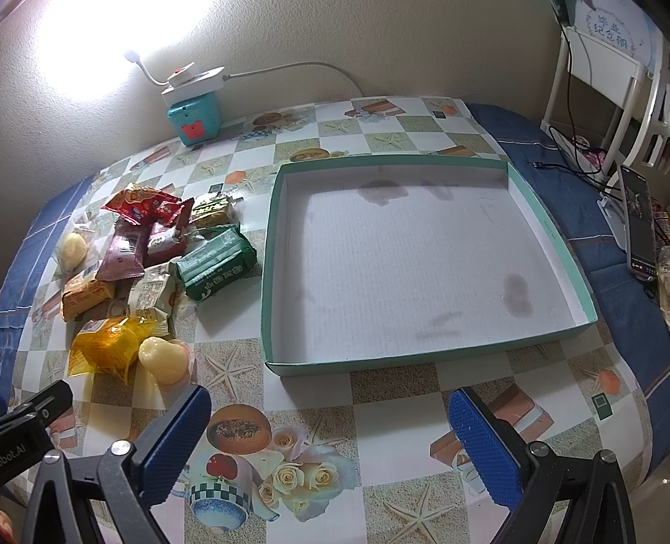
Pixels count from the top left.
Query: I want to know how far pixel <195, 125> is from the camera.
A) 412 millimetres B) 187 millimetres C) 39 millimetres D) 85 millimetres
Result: A)
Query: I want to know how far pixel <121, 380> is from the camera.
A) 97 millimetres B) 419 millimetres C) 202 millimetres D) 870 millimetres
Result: C)
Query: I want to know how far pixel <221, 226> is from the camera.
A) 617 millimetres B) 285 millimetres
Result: B)
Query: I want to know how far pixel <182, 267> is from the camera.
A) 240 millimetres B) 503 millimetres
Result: A)
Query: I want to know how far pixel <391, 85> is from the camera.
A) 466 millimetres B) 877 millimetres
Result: A)
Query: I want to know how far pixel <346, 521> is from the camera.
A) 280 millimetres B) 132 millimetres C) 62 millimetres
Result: B)
